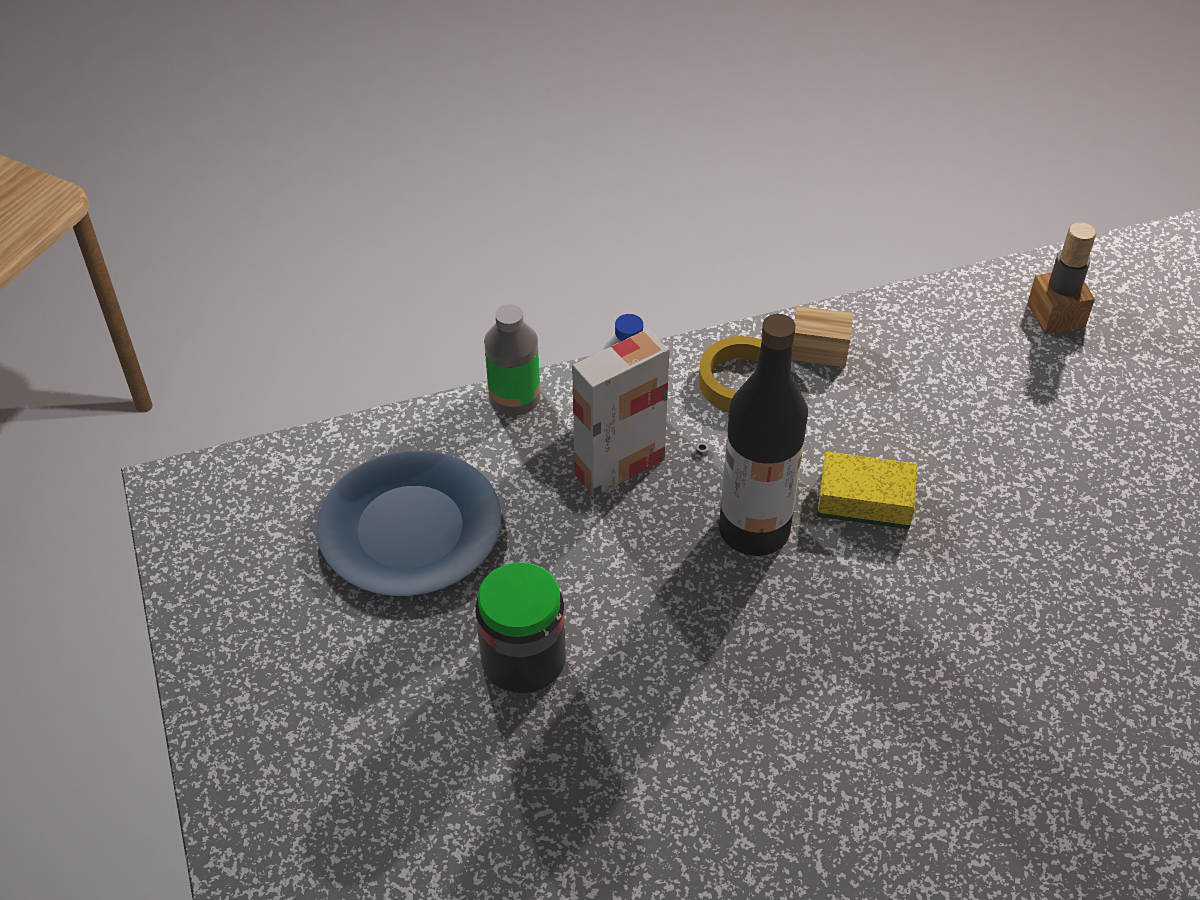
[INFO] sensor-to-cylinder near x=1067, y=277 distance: 176 centimeters
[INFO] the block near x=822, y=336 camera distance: 174 centimeters
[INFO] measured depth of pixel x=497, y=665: 146 centimeters
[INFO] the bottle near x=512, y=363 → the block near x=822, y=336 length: 36 centimeters
